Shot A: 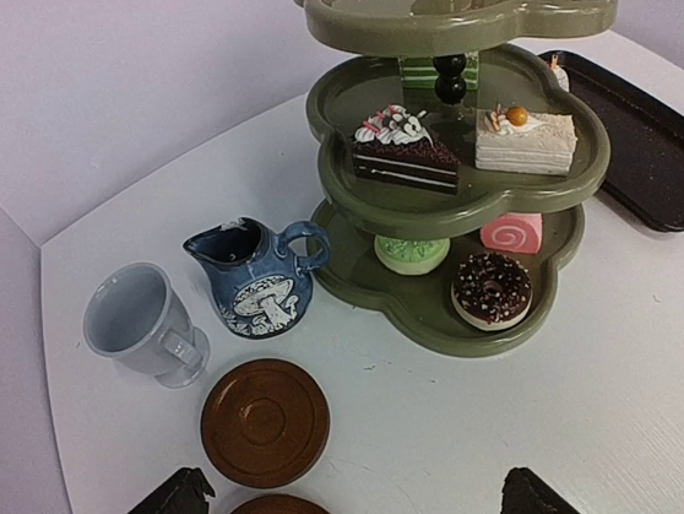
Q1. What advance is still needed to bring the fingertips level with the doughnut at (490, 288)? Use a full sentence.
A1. The doughnut at (490, 288) lies ahead of the gripper tips, along the gripper axis, by 23 centimeters.

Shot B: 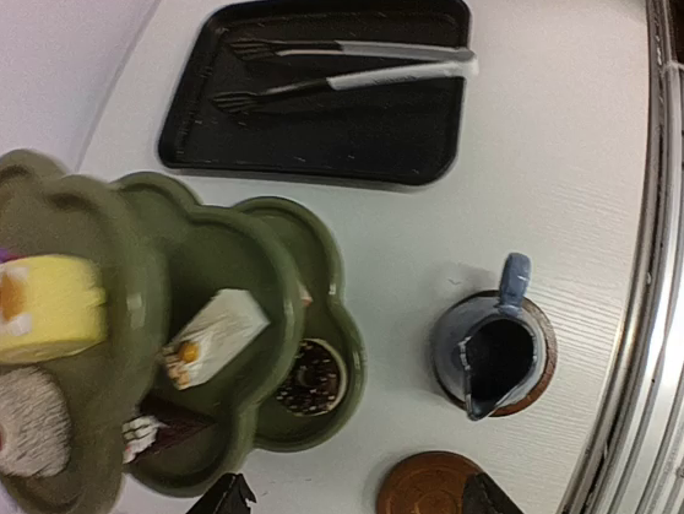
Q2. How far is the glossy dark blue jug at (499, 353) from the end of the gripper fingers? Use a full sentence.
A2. From the end effector fingertips to the glossy dark blue jug at (499, 353) it is 19 centimeters.

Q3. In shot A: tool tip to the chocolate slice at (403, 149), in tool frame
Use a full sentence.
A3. The end effector reaches the chocolate slice at (403, 149) with its fingertips after moving 3 centimeters to the right, 5 centimeters up and 19 centimeters forward.

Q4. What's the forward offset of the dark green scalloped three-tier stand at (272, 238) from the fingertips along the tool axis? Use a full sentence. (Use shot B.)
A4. The axial distance from the jaws to the dark green scalloped three-tier stand at (272, 238) is 19 centimeters.

